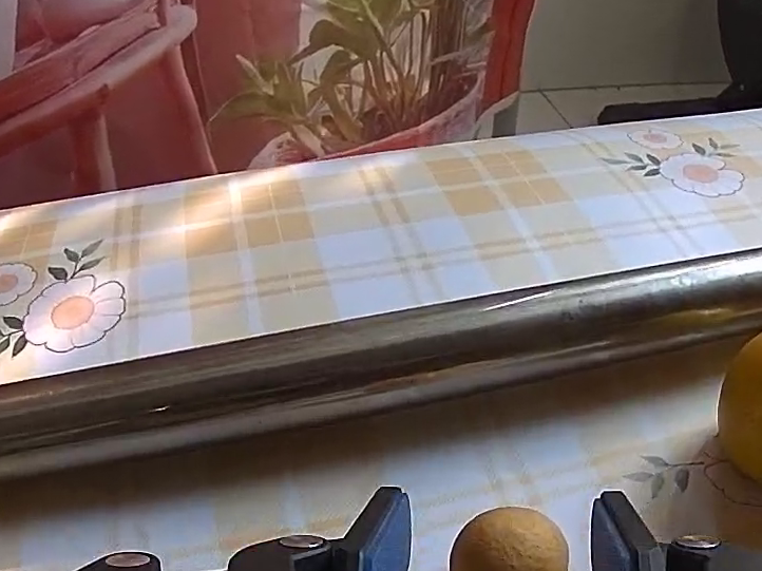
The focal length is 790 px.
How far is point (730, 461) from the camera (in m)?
0.22
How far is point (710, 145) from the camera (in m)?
0.37
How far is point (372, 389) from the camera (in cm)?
21.2
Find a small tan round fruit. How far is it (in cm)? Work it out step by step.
Location: (509, 565)
Endpoints: (449, 566), (569, 566)
Size in the image = 569 - 449 = 120 px
Physical size ≈ 2.8 cm
Depth = focal length * physical size / size in the image = 790 * 2.8 / 120 = 18.4 cm
